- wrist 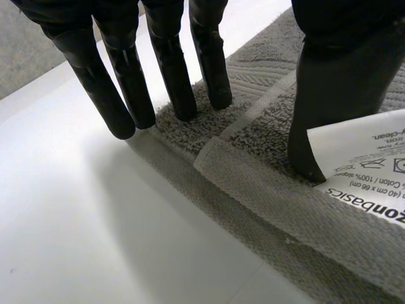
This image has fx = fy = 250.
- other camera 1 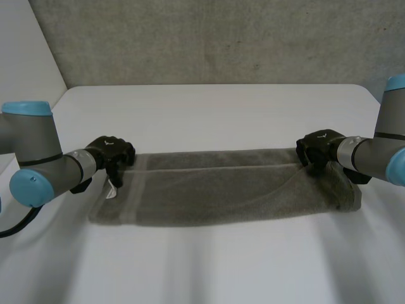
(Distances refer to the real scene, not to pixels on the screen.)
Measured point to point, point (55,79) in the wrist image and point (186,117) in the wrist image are 360 mm apart.
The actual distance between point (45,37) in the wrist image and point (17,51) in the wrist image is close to 54 mm.
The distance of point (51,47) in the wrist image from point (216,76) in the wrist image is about 456 mm.
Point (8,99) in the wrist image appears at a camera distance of 430 mm.
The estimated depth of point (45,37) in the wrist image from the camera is 459 mm.
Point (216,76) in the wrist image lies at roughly 160 mm from the camera.
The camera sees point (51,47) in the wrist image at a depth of 470 mm.
